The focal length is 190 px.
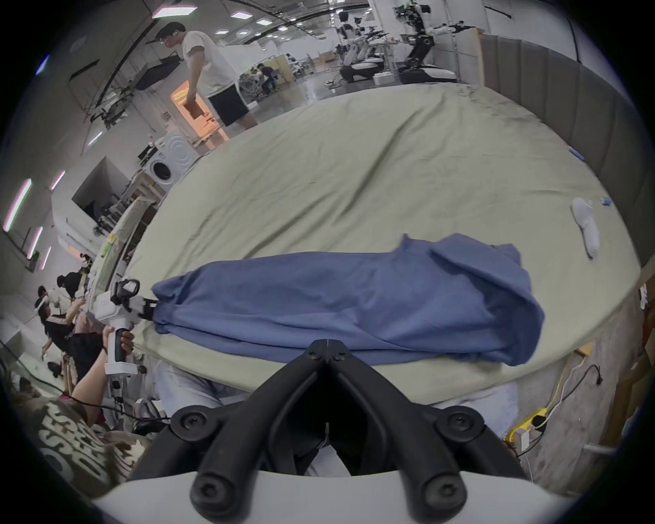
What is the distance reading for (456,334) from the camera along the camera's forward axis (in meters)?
0.158

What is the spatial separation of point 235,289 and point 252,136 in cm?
82.1

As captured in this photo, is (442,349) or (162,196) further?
(162,196)

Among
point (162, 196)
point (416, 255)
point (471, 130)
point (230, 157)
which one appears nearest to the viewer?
point (416, 255)

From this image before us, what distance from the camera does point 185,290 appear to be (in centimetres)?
31.9

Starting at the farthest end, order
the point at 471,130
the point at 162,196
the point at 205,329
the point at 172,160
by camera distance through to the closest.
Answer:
the point at 162,196 → the point at 172,160 → the point at 471,130 → the point at 205,329

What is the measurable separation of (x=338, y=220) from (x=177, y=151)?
307.8cm

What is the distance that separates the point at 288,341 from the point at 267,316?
1.82 inches

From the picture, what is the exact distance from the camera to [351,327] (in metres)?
0.197

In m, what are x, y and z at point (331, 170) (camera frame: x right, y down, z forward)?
(0.008, -0.195, 0.381)

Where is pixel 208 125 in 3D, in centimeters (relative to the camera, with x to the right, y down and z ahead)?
(-460.2, -530.4, 535.6)

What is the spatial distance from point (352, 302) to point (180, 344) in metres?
0.333

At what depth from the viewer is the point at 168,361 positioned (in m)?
0.278

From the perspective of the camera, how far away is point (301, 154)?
1.525 feet

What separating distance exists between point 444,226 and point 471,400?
236mm

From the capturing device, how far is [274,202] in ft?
1.254

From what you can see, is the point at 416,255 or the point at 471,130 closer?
the point at 416,255

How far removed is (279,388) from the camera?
0.066 meters

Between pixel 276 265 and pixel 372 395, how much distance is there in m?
0.236

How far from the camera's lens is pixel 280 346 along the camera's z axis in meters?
0.224

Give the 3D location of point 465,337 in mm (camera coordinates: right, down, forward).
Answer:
(140, 75, 154)

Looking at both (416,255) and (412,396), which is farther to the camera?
(416,255)

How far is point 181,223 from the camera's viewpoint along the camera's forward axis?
1.740 ft
